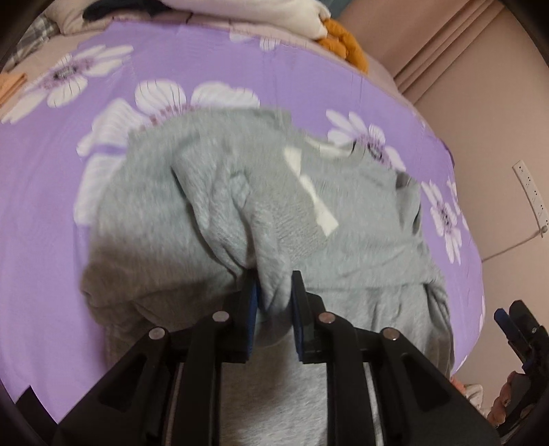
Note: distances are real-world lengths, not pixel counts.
what is distance between the point at (407, 290) and the point at (421, 138) Around 57.8 cm.
camera to the point at (351, 127) distance pls Around 36.1 cm.
Compute the norm of the vector from the point at (355, 293) to the point at (434, 125). approx 158.1 cm
Estimate the extra distance from the camera to the point at (355, 293) compared with the point at (279, 384). Close to 6.7 cm.
